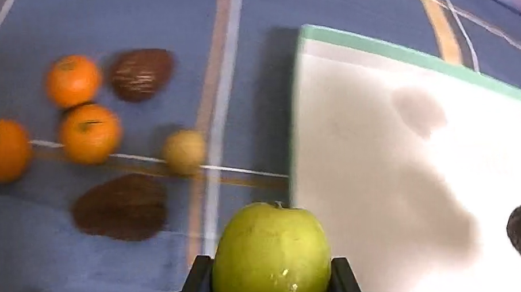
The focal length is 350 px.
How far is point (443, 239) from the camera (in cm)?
24.0
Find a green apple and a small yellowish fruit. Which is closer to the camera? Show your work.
Green apple: at (270, 285), depth ≈ 9.5 cm
Small yellowish fruit: at (184, 151), depth ≈ 20.2 cm
Depths: 9.5 < 20.2
Answer: green apple
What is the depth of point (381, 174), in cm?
24.5
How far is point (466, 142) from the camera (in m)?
0.275
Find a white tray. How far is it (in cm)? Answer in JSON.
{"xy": [405, 142], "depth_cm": 25.9}
